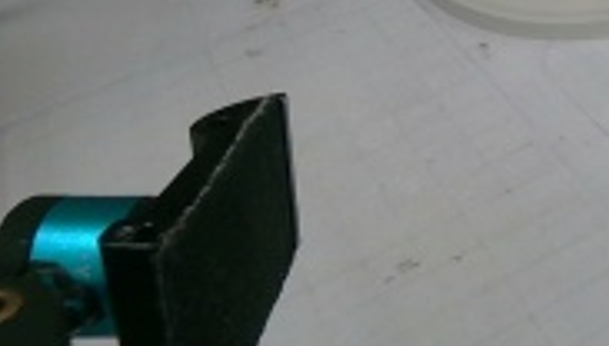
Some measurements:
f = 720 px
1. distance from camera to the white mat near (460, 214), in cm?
I'd say 30.7 centimeters.
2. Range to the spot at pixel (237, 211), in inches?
It's about 3.4 inches away.
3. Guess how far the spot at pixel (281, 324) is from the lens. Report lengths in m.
I'd say 0.298 meters.
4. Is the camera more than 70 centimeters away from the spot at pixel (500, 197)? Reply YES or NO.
NO
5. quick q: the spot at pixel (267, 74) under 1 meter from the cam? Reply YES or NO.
YES
